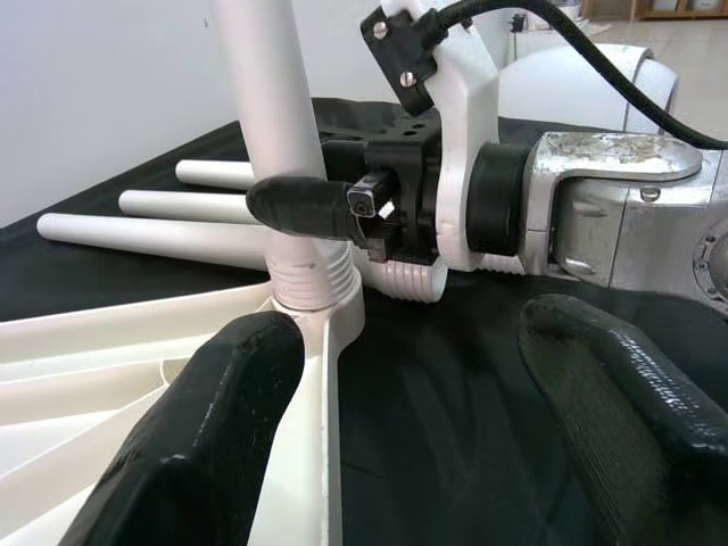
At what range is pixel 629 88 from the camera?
18.8 cm

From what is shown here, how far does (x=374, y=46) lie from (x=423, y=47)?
0.019 metres

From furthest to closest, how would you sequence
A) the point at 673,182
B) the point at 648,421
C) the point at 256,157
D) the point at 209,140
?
1. the point at 209,140
2. the point at 256,157
3. the point at 673,182
4. the point at 648,421

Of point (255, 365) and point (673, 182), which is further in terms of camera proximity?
point (673, 182)

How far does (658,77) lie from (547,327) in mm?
933

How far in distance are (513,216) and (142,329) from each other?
21.5cm

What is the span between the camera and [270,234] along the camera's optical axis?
23.0 cm

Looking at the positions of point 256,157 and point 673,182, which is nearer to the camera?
point 673,182

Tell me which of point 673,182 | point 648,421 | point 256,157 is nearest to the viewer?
point 648,421

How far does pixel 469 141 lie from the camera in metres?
0.176

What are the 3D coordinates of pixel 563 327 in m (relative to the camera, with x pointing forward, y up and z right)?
(0.085, -0.009, 0.035)

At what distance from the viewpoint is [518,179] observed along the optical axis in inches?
6.84

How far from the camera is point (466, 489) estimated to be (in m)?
0.194

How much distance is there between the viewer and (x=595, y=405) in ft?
0.241

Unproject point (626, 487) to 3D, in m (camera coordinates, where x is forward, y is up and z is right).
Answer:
(0.066, -0.030, 0.037)

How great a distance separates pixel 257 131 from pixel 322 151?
0.032 m

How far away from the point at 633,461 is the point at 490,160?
135mm

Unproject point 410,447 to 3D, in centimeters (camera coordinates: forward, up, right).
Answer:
(21.3, -7.8, 1.7)

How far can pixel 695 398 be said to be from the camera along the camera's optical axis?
0.203 feet

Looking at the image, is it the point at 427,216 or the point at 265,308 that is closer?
the point at 427,216

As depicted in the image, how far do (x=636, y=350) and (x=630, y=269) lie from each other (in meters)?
0.113

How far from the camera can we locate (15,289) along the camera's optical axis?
0.357 m

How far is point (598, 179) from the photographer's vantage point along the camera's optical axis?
0.162 metres
